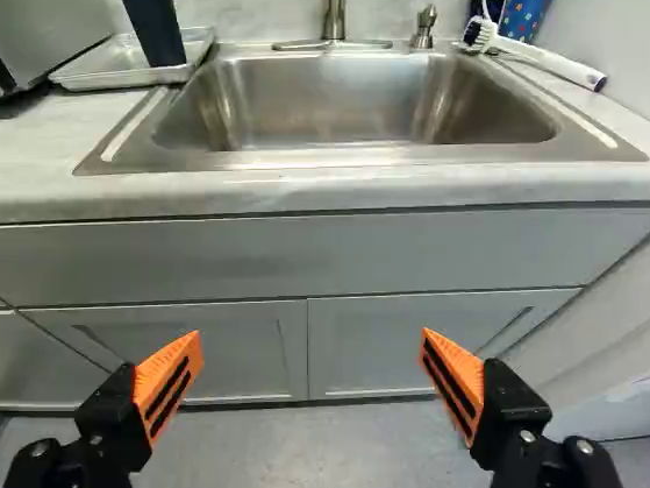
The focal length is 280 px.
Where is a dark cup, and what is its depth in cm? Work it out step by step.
Location: (152, 23)
Edge pixels: (134, 28), (175, 16)
Apparent span = √((175 - 134)² + (28 - 16)²) = 43 px
Real span ≈ 7.2 cm
Depth = focal length · real span / apparent span = 280 · 7.2 / 43 = 46.9 cm
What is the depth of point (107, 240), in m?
0.319
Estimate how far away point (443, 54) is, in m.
0.577
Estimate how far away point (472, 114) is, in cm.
54.1
